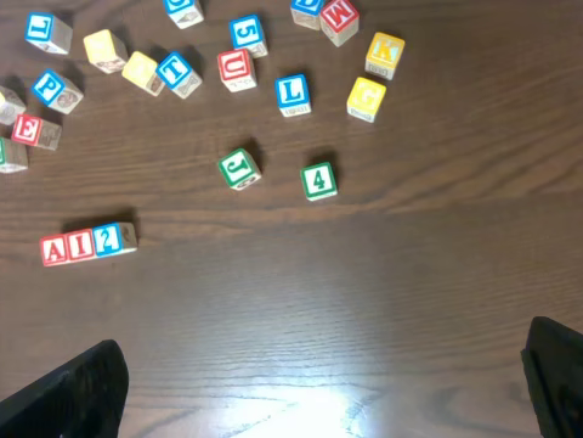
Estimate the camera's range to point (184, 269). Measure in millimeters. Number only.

431

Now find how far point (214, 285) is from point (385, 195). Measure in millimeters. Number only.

204

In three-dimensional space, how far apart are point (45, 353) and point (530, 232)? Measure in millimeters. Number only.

534

